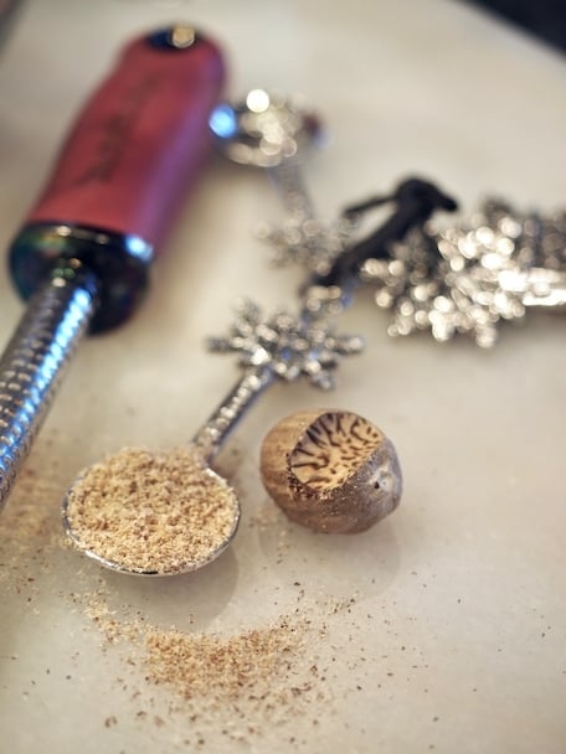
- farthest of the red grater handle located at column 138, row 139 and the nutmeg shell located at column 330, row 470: red grater handle
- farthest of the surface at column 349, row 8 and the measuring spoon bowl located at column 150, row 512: surface at column 349, row 8
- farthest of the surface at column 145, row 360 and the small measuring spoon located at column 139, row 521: surface at column 145, row 360
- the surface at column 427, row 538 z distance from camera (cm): 23.9
